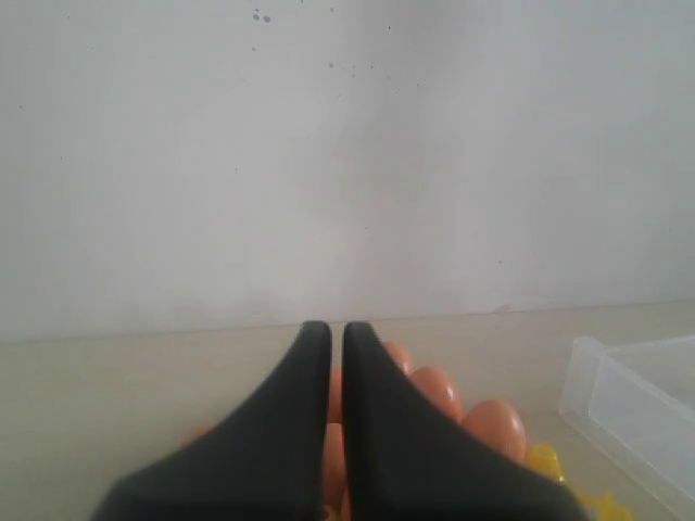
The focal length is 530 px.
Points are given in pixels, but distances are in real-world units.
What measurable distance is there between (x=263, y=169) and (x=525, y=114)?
282 mm

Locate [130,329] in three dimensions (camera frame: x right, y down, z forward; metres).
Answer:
(-0.228, 0.099, 0.572)

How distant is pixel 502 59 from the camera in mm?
545

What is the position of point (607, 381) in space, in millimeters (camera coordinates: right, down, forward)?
(204, 113, 419)

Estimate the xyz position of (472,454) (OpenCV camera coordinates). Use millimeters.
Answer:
(15, 25, 63)

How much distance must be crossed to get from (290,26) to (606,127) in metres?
0.359

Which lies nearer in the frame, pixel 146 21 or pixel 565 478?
pixel 565 478

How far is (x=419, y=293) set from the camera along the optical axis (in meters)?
0.626

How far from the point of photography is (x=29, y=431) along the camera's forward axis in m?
0.428

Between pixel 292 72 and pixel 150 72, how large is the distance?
129mm

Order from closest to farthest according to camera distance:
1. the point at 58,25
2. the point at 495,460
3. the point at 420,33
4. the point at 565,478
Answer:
the point at 495,460, the point at 565,478, the point at 58,25, the point at 420,33

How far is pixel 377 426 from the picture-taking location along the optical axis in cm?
7.1

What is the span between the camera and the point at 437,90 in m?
0.544

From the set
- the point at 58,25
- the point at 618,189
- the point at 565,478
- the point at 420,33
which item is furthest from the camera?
the point at 618,189

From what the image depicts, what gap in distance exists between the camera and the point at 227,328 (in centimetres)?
59.7

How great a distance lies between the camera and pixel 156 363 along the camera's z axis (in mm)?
530

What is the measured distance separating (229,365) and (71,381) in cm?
14.2

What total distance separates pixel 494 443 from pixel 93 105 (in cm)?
43.3

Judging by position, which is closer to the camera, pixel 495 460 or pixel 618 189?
pixel 495 460

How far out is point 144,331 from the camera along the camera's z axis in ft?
1.893

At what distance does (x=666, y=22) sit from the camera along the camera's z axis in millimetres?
561

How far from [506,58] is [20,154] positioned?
0.474m

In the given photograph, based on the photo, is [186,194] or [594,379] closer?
[594,379]
